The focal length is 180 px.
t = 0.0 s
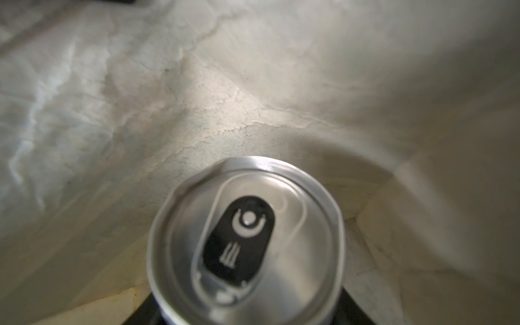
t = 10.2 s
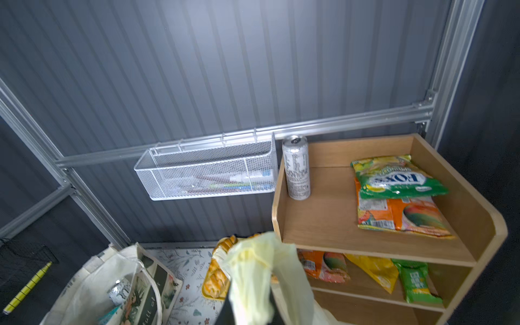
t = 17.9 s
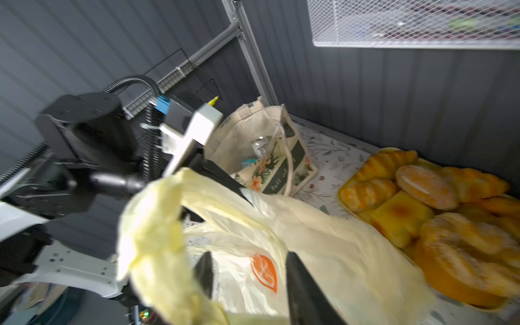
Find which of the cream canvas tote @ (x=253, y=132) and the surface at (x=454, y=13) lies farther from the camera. The cream canvas tote @ (x=253, y=132)
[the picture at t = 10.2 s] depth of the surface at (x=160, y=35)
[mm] 440 millimetres
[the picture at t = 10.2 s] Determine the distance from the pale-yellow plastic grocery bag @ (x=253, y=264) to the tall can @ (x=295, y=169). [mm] 343 millimetres
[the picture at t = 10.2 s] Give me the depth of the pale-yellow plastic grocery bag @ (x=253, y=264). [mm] 81 millimetres
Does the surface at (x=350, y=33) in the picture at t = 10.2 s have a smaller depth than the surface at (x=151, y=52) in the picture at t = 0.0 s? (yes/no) No
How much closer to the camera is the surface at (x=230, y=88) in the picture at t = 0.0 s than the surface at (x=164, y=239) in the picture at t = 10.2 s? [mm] 793 millimetres
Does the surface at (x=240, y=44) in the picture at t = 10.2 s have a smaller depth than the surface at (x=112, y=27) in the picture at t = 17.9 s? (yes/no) Yes
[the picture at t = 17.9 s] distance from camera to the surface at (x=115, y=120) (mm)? 192 millimetres
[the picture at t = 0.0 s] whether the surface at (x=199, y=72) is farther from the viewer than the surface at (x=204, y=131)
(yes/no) No
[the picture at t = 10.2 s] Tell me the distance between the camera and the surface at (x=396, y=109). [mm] 445 millimetres
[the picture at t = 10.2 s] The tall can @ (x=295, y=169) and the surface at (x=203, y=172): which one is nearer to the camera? The tall can @ (x=295, y=169)
